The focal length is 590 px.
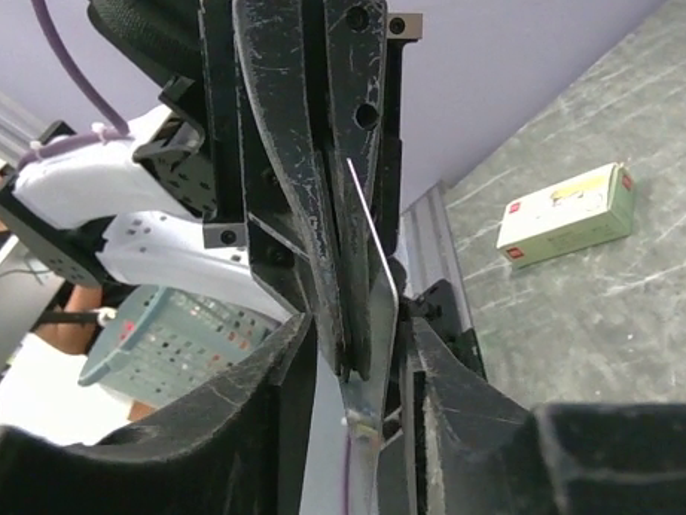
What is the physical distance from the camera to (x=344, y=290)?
6.72 inches

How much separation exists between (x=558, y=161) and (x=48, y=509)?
60.1cm

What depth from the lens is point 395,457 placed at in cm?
49.9

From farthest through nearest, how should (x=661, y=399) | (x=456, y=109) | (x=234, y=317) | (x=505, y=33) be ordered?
(x=234, y=317) → (x=456, y=109) → (x=505, y=33) → (x=661, y=399)

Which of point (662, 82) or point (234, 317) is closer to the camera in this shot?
point (662, 82)

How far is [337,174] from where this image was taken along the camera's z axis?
0.184m

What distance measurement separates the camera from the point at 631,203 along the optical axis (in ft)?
1.487

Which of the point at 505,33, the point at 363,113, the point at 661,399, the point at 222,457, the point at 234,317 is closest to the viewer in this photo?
the point at 222,457

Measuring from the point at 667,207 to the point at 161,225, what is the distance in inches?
16.13

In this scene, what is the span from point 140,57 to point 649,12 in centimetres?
59.2

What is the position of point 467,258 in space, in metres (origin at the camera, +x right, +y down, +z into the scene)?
(0.131, 0.001, 0.606)

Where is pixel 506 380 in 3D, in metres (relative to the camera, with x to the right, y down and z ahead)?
(0.130, 0.097, 0.457)

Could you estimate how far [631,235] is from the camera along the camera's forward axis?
44.0cm

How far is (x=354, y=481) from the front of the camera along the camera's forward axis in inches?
20.72

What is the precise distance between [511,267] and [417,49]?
10.98 inches

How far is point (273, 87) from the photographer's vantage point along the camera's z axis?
0.188 m

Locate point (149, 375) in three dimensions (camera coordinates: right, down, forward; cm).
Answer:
(-29.1, 17.8, 90.1)

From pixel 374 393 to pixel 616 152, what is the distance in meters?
0.445

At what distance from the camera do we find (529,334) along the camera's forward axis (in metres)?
0.467

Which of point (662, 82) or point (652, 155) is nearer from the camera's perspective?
point (652, 155)

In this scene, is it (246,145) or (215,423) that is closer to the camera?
(215,423)

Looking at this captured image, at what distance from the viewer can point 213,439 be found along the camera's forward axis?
0.071 m

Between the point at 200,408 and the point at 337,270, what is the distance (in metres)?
0.089
